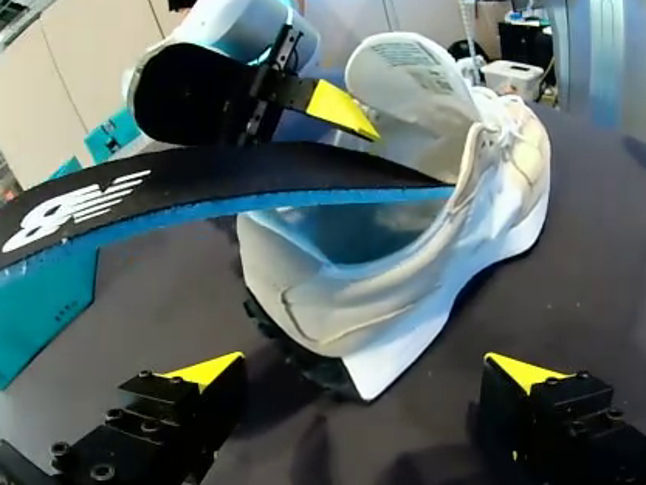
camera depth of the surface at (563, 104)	59.8 centimetres
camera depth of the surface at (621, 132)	25.8 centimetres
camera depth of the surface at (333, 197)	11.0 centimetres
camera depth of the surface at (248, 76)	19.3 centimetres
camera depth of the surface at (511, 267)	20.6 centimetres
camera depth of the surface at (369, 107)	19.5 centimetres
